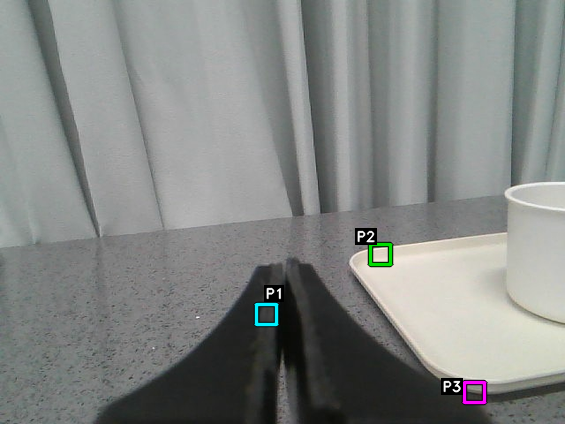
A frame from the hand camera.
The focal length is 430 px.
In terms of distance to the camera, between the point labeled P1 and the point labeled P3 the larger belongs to the point labeled P3.
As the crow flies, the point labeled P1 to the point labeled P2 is 38.2 cm.
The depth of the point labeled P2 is 45.1 cm.
